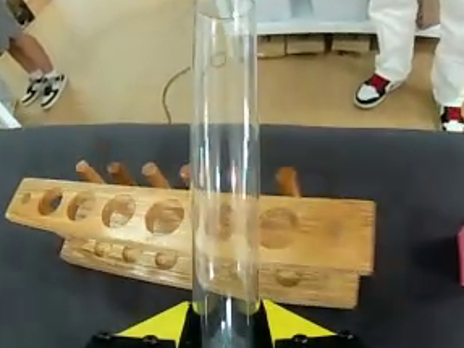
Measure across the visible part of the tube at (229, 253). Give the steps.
True span ≈ 1.9 cm
Edge pixels: (193, 253), (256, 253)
Span in pixels = 256 - 193 = 63 px
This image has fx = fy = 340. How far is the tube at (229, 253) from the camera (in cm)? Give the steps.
Distance = focal length * true span / span in pixels = 340 * 1.9 / 63 = 10.3 cm
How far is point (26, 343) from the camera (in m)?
0.24
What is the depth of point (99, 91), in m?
1.79
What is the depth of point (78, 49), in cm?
216.7
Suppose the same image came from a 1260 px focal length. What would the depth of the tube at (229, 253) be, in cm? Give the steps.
Distance = focal length * true span / span in pixels = 1260 * 1.9 / 63 = 38.0 cm
